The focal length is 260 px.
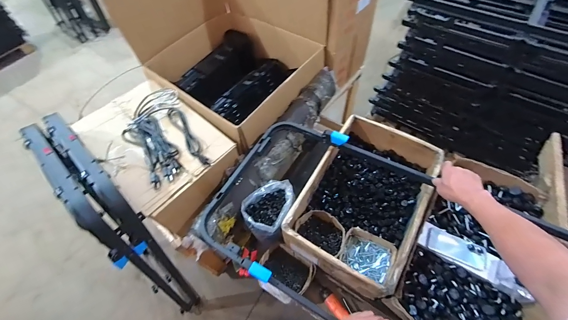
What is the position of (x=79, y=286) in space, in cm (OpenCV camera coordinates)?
(-123.9, 76.3, 156.0)

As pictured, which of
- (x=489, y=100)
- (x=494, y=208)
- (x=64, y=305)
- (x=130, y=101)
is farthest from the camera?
(x=64, y=305)

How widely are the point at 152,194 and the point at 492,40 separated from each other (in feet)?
5.044

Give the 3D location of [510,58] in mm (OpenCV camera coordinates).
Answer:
(1000, -450, 1140)

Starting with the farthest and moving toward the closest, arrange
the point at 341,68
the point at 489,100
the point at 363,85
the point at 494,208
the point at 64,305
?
1. the point at 363,85
2. the point at 64,305
3. the point at 489,100
4. the point at 341,68
5. the point at 494,208

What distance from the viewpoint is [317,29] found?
1.031 m

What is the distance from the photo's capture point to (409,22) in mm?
1354

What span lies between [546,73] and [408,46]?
606 mm

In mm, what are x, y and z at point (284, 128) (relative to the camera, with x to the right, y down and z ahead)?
(3, -112, 934)

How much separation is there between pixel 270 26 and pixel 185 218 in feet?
2.891

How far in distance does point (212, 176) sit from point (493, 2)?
6.098 ft

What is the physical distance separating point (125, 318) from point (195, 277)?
17.96 inches

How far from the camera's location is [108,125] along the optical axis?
3.109 feet

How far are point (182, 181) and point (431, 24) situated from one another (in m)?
1.383

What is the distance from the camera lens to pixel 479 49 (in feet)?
4.012

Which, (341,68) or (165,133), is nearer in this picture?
(165,133)

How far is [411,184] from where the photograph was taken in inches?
37.16

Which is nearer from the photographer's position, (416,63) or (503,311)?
(503,311)

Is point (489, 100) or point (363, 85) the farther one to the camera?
point (363, 85)

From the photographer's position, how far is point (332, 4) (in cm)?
93.4

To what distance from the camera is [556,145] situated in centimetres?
87.8

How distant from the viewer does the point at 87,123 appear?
948 millimetres

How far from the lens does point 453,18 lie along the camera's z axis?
1.212 meters
